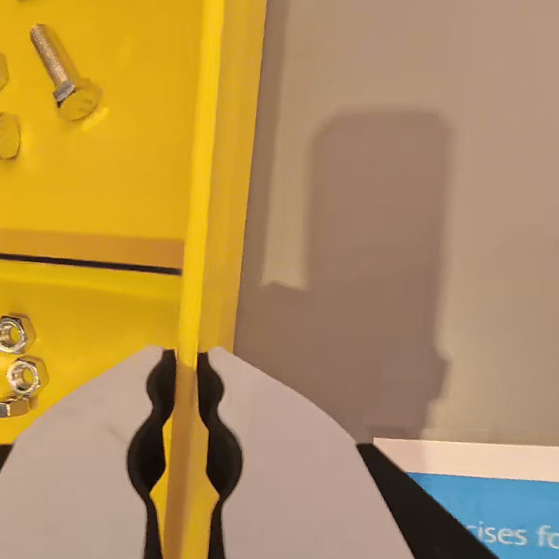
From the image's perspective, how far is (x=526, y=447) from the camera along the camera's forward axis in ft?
0.689

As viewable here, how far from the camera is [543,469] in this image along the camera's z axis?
20.9cm

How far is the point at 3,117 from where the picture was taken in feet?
0.763

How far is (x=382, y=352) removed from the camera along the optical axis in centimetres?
21.8

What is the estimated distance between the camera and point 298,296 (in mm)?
224

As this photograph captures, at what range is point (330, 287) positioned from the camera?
222mm

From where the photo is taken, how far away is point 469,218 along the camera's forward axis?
8.54 inches
